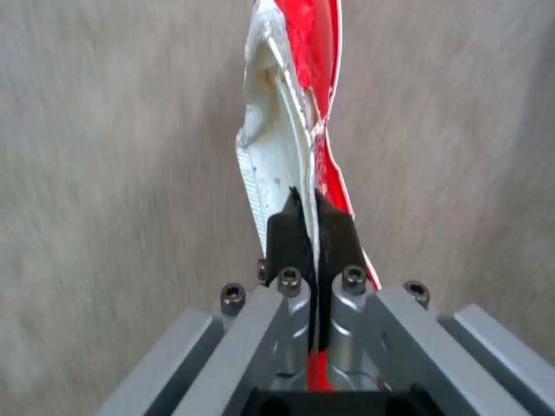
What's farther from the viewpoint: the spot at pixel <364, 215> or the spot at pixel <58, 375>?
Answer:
The spot at pixel <364, 215>.
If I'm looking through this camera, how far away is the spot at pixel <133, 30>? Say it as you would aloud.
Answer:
Two hundred twenty-one millimetres.
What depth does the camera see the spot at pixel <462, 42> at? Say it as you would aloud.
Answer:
Two hundred eighty millimetres.
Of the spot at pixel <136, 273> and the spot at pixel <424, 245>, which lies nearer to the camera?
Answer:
The spot at pixel <136, 273>.
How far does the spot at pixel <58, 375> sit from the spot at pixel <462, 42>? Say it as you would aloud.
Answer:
Three hundred ninety millimetres.
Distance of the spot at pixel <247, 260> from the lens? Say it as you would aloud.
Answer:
One hundred ninety-eight millimetres.
